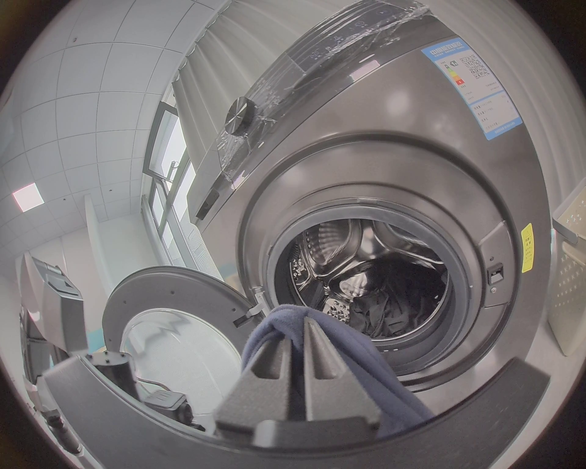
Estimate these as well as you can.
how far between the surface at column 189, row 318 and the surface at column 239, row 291 12.6 centimeters.
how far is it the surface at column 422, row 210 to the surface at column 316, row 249 43.1 centimeters.
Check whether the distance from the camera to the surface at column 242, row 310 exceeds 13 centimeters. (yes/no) Yes.
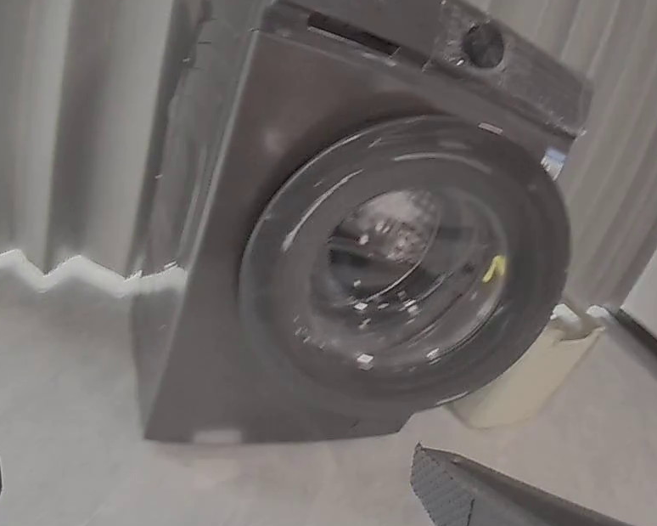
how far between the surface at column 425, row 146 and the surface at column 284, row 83 18.5 centimeters.
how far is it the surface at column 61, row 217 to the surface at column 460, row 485 107.2 centimeters.
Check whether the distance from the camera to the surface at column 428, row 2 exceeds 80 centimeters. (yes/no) No.
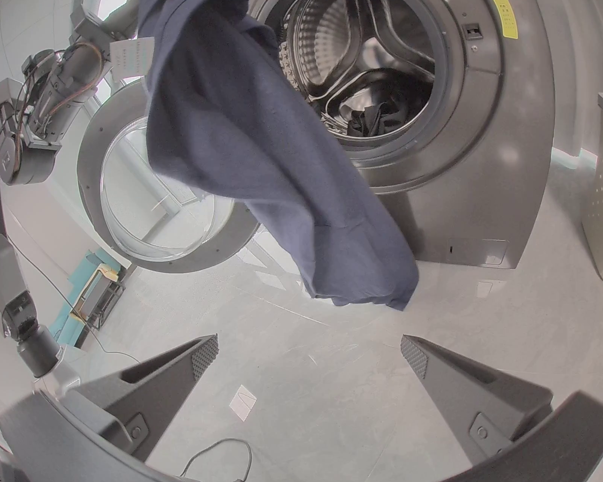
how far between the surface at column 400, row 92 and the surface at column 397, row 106 9.1 centimeters.
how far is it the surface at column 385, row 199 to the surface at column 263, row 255 60.8 centimeters.
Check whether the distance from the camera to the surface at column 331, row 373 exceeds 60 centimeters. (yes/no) No.
